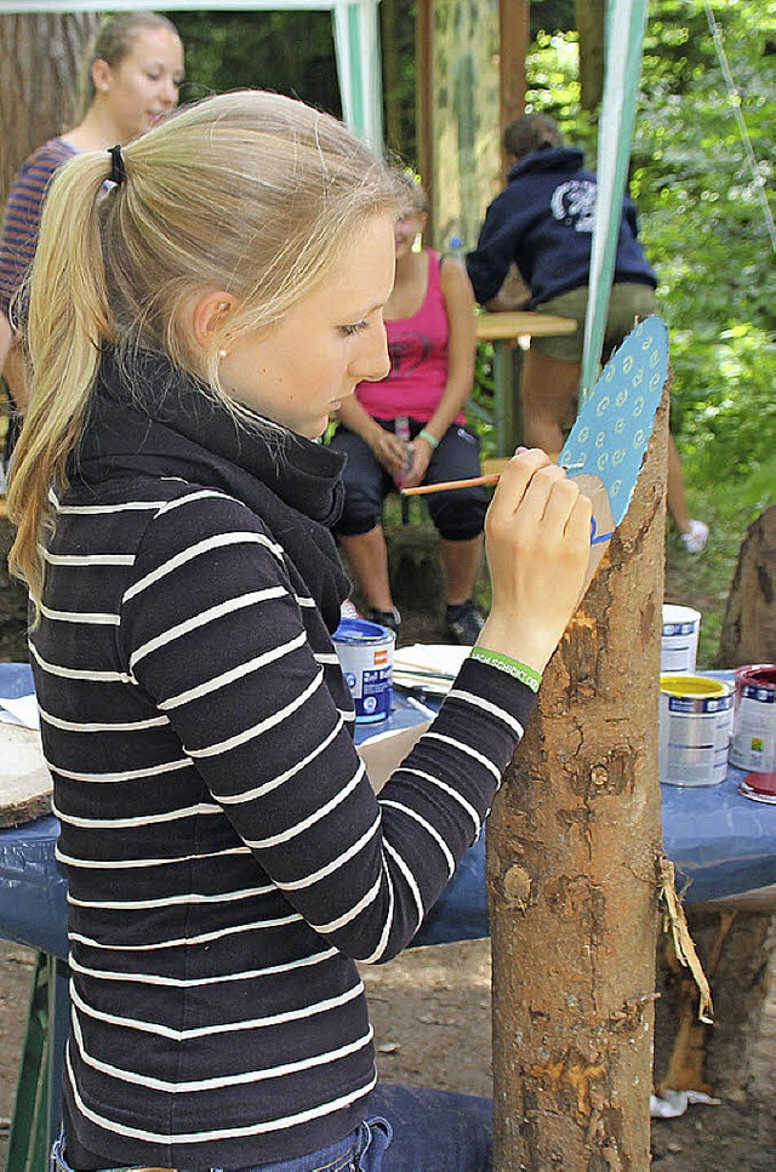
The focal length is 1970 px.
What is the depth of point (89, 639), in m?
1.643
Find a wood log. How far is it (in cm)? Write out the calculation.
Position in the image: (585, 875)
Edge pixels: (554, 1166), (663, 402)
Size in the image = √((663 − 554)² + (1166 − 402)²) = 772 px
True size ≈ 75.0 cm
Distance = focal length × true size / size in the image = 1970 × 75.0 / 772 = 191.4 cm
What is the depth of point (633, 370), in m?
1.855
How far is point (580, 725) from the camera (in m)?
1.887
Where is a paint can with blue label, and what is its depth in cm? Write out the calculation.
Position in the image: (694, 730)
Edge pixels: (692, 784), (695, 675)
Size in the image = √((695 − 692)² + (784 − 675)²) = 109 px
True size ≈ 13.3 cm
Distance = focal length × true size / size in the image = 1970 × 13.3 / 109 = 240.4 cm
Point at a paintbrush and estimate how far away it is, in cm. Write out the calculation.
Position in the image: (467, 484)
Edge pixels: (401, 493), (583, 464)
Size in the image = √((583 − 401)² + (493 − 464)²) = 184 px
True size ≈ 17.0 cm
Distance = focal length × true size / size in the image = 1970 × 17.0 / 184 = 182.0 cm
